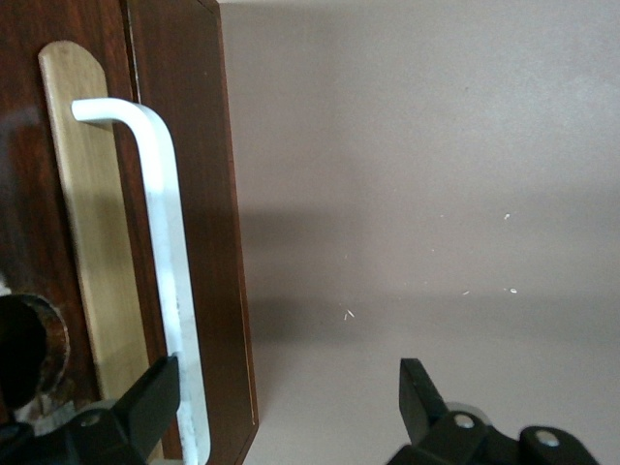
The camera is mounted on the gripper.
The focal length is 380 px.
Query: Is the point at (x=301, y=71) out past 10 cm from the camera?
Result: yep
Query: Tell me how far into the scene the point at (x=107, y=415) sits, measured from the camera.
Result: Close to 10.7 cm.
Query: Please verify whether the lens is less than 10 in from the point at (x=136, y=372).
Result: yep
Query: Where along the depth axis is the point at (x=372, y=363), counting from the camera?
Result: 30.2 cm, roughly.
